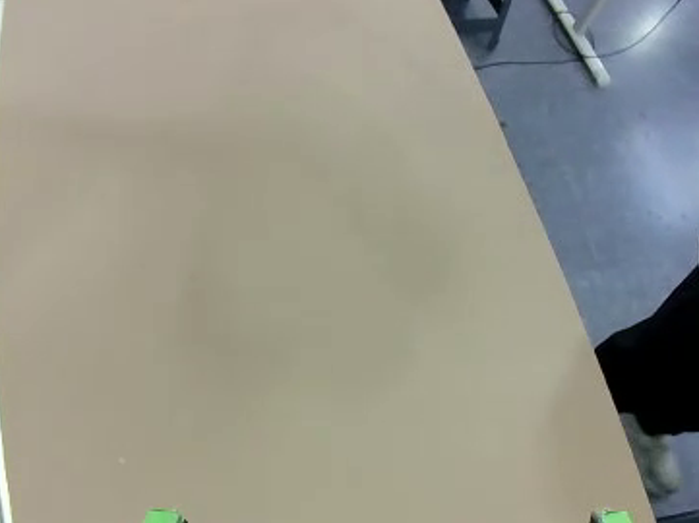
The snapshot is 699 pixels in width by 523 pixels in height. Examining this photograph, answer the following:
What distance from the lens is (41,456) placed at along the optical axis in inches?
21.52

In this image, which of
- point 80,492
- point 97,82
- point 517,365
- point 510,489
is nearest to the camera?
point 80,492

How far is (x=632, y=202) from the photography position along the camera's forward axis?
2134 mm

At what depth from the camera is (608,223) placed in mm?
2062

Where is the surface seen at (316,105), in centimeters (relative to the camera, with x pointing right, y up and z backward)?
(-3.9, 18.4, -81.0)

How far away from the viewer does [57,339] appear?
603 mm

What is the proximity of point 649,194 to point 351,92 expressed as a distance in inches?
65.66

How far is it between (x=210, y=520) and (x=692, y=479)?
1.587 metres

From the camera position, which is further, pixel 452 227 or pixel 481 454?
pixel 452 227

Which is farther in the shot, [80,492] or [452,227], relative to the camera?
[452,227]

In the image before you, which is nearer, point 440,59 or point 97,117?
point 97,117

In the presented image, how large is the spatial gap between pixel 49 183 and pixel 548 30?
224.4 centimetres

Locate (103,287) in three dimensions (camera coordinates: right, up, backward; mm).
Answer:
(-234, -21, -639)

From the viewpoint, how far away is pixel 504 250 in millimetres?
764

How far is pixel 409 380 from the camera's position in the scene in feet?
2.163

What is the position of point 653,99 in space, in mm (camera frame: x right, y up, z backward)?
(1140, 638, -2445)

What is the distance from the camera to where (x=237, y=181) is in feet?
2.399

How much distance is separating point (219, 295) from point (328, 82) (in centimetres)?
31.7

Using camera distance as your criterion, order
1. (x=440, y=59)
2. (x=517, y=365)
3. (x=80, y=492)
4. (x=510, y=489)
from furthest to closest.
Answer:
(x=440, y=59), (x=517, y=365), (x=510, y=489), (x=80, y=492)

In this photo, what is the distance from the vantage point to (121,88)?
764mm

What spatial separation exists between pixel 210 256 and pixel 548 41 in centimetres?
213.7

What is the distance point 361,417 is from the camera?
629mm

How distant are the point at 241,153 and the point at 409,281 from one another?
0.750ft
